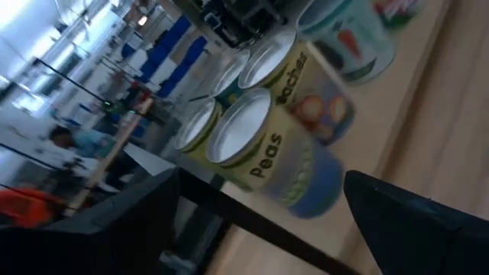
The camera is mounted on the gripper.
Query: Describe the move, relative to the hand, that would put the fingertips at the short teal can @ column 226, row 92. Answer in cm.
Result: left by 3.1 cm, up by 1.4 cm and forward by 16.6 cm
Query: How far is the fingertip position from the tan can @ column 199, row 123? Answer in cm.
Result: about 16.1 cm
